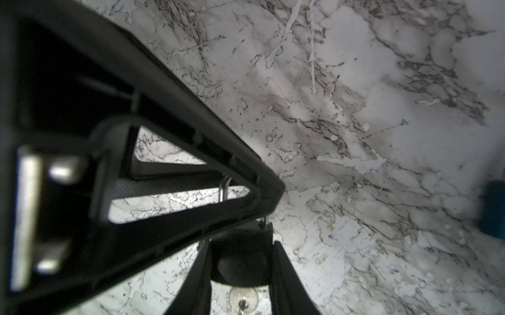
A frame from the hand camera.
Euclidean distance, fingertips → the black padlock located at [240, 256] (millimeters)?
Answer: 9mm.
